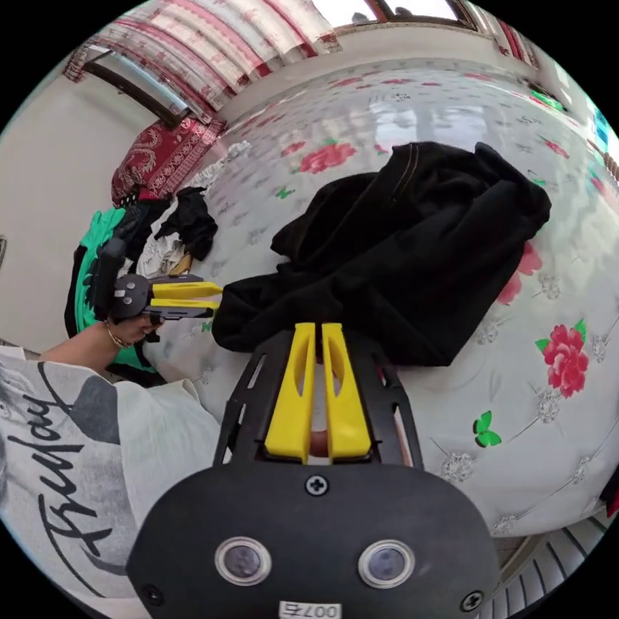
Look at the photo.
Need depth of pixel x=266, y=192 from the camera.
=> ~0.467 meters
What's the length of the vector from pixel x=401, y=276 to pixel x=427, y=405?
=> ~0.135 meters
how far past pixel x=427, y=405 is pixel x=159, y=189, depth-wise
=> ~1.022 meters
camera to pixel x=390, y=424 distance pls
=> ~0.061 meters
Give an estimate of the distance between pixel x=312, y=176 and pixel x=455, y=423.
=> ~0.506 meters
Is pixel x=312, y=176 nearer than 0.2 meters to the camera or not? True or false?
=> false
